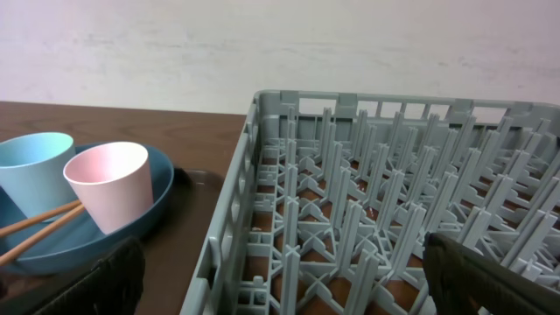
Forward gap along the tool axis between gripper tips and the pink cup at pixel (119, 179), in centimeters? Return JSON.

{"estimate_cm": 15.2}

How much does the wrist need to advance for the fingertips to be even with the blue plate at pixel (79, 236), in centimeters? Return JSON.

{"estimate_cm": 16.9}

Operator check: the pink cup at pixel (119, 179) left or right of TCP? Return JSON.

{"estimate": "left"}

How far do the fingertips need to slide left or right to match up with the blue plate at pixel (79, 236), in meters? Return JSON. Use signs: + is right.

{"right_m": -0.217}

